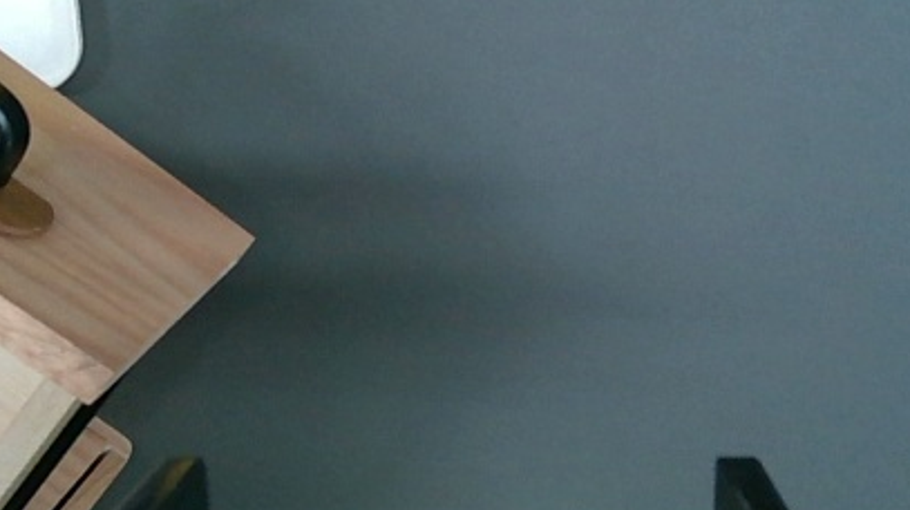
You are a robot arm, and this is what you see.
Question: The black handle near x=1, y=110 is on the left or the right of the end effector?
Options: left | right
Answer: left

Question: How much approach distance remains between the fingertips and the black handle near x=1, y=110?
Options: 94 millimetres | 133 millimetres | 67 millimetres | 47 millimetres
Answer: 133 millimetres

